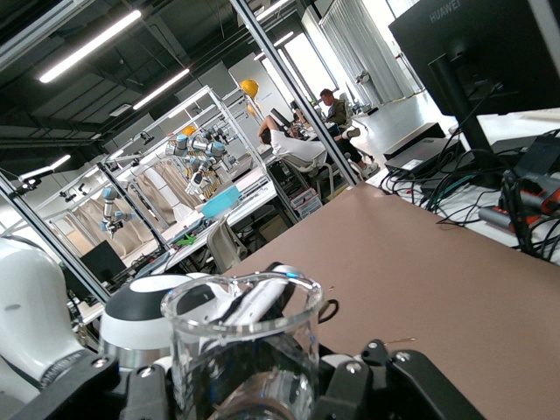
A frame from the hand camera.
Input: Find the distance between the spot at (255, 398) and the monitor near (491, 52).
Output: They're about 0.823 m apart.
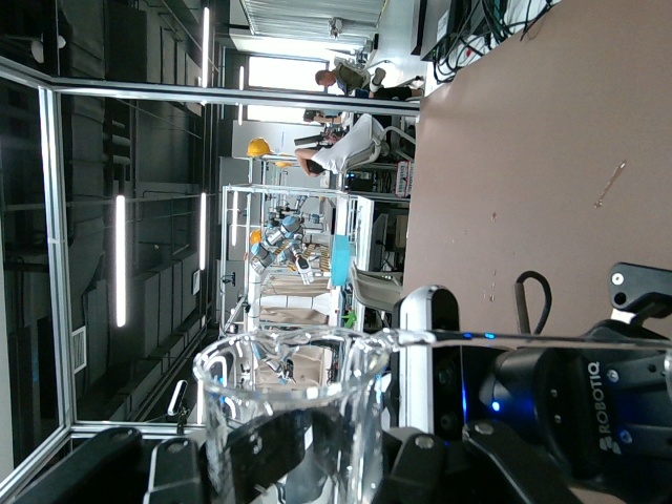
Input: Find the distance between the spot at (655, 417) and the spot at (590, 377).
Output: They're about 0.039 m apart.
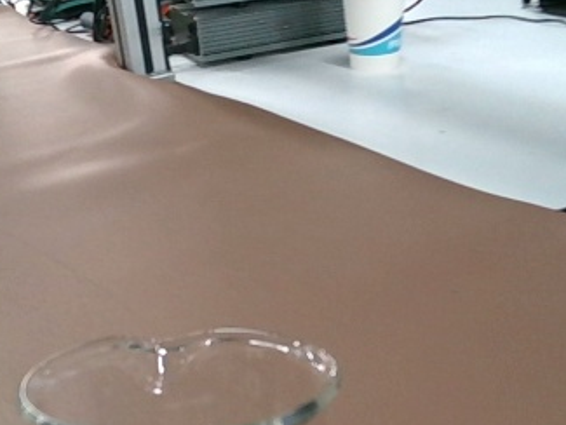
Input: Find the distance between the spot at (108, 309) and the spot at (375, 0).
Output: They're about 0.472 m apart.
